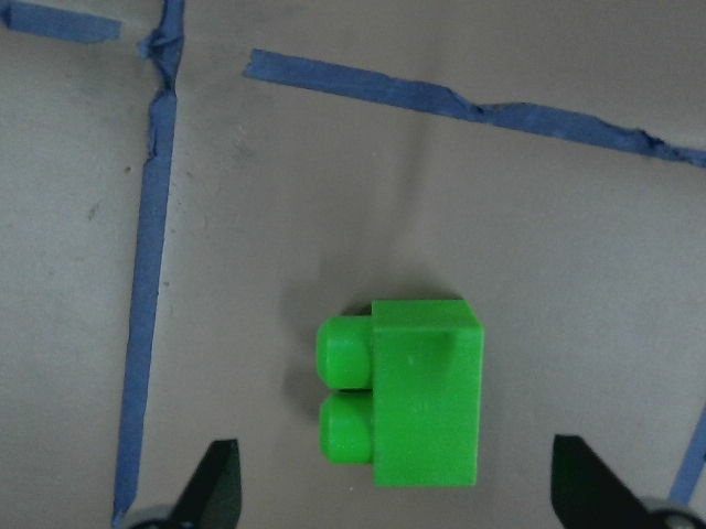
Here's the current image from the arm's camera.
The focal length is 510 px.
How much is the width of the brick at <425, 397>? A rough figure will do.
0.06 metres
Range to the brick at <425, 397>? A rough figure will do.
0.18 metres
